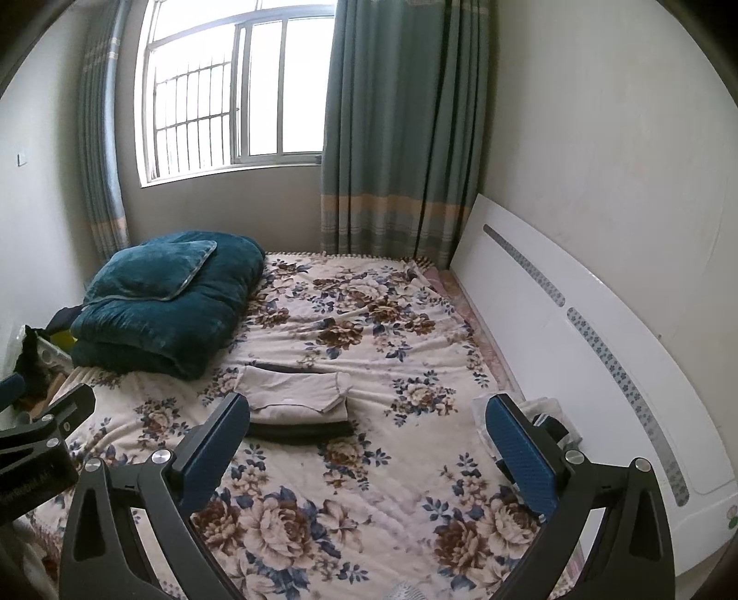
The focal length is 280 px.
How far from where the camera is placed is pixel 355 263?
1384mm

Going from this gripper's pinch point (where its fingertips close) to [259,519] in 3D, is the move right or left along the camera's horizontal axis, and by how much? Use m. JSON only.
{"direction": "left", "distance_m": 0.246}

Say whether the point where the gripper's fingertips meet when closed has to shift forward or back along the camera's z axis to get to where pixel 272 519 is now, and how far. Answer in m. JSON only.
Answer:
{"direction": "forward", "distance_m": 0.353}

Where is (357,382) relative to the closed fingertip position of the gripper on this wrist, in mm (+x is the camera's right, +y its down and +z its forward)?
(-37, 170, 698)

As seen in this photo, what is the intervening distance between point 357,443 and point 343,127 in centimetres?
133.7

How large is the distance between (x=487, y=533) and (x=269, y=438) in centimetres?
59.4

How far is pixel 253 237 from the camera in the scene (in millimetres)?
1580

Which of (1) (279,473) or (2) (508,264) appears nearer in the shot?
(1) (279,473)

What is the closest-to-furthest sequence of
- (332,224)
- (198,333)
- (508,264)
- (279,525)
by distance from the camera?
(279,525), (198,333), (508,264), (332,224)

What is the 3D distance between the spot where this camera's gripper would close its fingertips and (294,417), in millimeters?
604

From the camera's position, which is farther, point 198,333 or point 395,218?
point 395,218

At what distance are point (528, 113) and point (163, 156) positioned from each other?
2.151 meters

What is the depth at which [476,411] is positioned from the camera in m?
0.740

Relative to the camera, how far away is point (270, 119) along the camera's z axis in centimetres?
130.1

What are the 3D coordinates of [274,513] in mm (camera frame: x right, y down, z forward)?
(-213, 448, 496)

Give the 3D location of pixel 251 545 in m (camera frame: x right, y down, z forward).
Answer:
(-0.254, 0.499, 0.419)

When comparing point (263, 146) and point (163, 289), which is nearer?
point (163, 289)

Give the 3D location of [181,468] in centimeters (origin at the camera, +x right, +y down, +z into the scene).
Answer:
(-5.8, 4.8, 6.4)

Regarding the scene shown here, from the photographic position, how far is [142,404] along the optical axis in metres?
0.640

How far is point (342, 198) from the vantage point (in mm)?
1398

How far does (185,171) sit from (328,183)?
3.528 ft

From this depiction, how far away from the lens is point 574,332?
2.194 ft

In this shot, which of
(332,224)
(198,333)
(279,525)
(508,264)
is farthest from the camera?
(332,224)

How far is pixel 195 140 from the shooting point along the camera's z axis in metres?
1.341

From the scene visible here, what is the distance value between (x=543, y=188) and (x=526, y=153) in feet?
0.672

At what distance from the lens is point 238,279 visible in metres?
0.997

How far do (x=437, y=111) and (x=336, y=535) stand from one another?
5.537ft
